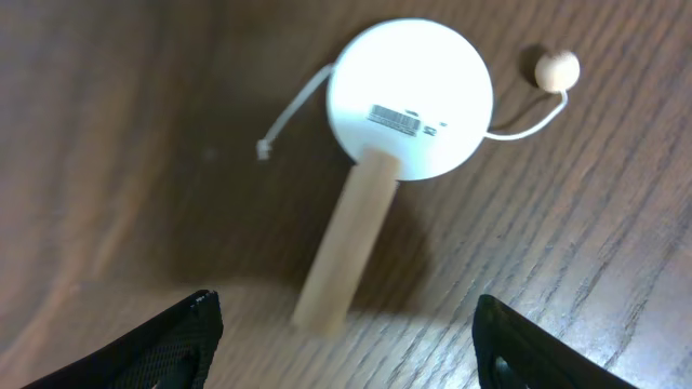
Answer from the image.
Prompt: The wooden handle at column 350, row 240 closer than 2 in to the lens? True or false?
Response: False

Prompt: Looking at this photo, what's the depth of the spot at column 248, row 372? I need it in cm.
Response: About 12.8 cm

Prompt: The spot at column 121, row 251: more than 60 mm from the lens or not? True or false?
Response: True

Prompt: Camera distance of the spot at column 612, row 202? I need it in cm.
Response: About 11.0 cm

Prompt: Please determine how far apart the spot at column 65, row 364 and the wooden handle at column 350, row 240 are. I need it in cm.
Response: About 12.7 cm

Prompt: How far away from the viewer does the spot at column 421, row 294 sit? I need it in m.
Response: About 0.119 m

